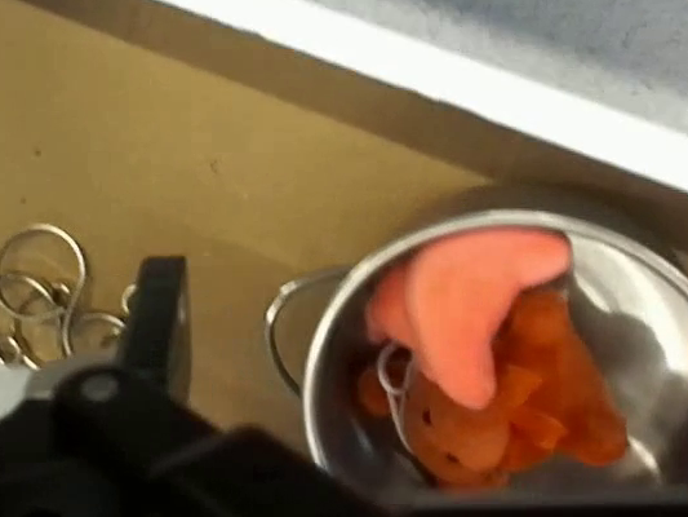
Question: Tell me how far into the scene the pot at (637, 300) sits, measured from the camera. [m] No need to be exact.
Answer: 0.27 m

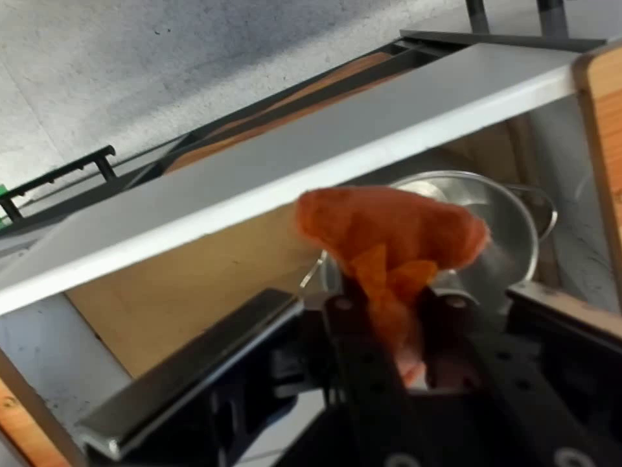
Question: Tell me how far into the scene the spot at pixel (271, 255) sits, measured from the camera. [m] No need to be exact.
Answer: 0.32 m

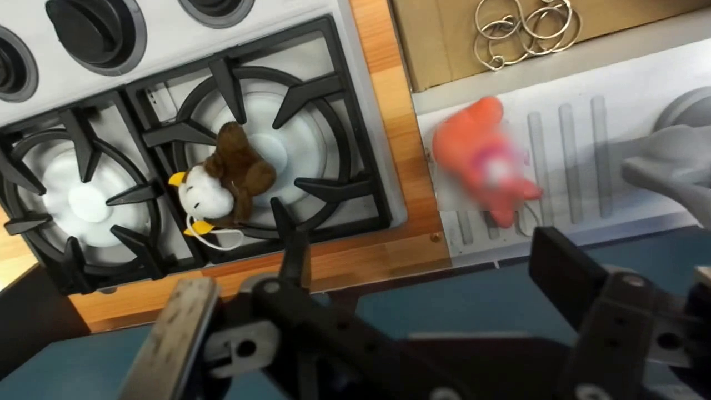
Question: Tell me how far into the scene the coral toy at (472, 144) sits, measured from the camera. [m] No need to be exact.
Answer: 0.24 m

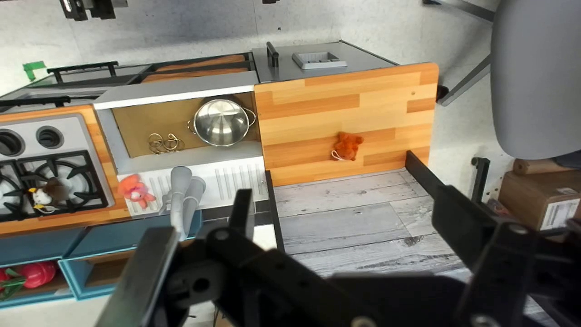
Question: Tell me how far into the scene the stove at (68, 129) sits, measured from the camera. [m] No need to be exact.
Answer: 0.66 m

